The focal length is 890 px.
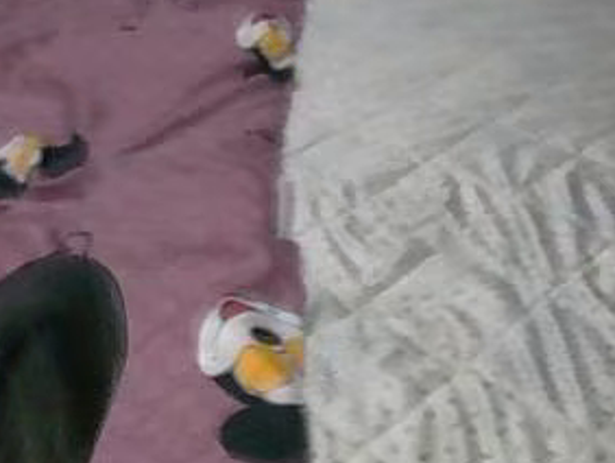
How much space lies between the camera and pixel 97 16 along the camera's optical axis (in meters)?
0.992

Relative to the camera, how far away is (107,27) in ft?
3.152

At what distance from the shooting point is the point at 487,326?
61.4cm

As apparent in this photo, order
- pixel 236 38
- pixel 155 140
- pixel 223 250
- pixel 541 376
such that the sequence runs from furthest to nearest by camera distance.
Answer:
pixel 236 38 > pixel 155 140 > pixel 223 250 > pixel 541 376

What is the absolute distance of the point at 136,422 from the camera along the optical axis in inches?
20.60

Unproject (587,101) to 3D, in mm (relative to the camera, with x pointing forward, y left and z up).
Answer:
(872, -277, 128)

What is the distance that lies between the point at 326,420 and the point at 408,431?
5.2 cm

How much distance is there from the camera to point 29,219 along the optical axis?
0.679 meters

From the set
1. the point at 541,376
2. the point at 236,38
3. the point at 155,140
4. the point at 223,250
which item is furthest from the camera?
the point at 236,38

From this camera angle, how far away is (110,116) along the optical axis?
0.819 metres

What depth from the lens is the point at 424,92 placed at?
898 millimetres

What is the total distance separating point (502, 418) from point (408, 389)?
62 mm

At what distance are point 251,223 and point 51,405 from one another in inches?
23.25

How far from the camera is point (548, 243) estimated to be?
0.688 metres

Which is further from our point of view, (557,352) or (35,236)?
(35,236)

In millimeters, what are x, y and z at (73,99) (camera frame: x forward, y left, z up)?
(847, 220, 123)

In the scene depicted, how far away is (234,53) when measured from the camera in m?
0.908

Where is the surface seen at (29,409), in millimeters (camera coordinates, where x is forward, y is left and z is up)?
(77, 24, -15)

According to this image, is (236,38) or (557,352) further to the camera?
(236,38)

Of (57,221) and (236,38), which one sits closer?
(57,221)

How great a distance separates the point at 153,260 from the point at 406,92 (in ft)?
1.227

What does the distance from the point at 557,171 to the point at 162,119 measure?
0.355 meters

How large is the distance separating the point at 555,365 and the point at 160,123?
415mm
